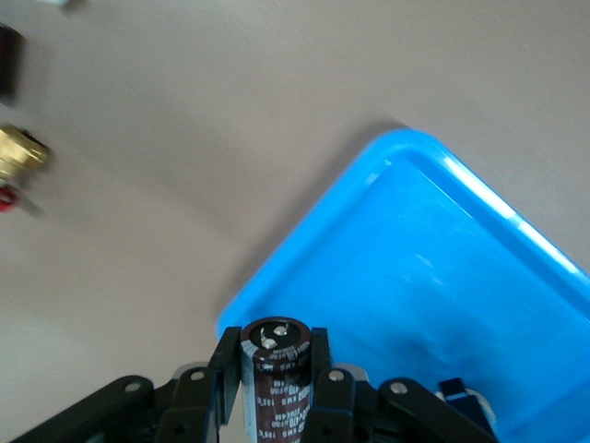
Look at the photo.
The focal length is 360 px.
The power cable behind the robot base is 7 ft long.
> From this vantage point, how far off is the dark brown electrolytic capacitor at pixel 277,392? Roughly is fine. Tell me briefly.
0.14 metres.
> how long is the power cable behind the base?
7 ft
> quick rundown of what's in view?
The black gripper fingers are at the bottom, holding a dark brown capacitor with pale printing by the edge of a blue plastic tray. The tray sits on a plain greyish surface. A blurry brass-coloured part with a red bit and a dark object are partly visible at the left edge.
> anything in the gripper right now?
Yes, it's holding a dark brown cylindrical capacitor between its fingers.
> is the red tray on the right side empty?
The tray on the right is blue, not red, and the part of it in view looks empty.
